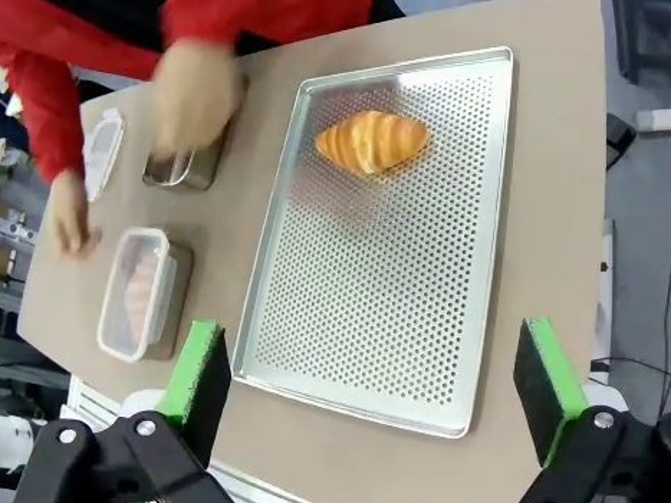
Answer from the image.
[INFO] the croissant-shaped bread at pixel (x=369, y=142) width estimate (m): 0.069
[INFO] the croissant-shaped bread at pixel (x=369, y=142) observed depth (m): 0.563
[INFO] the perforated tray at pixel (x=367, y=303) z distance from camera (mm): 539
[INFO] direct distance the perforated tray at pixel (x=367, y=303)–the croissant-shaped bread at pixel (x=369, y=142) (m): 0.172
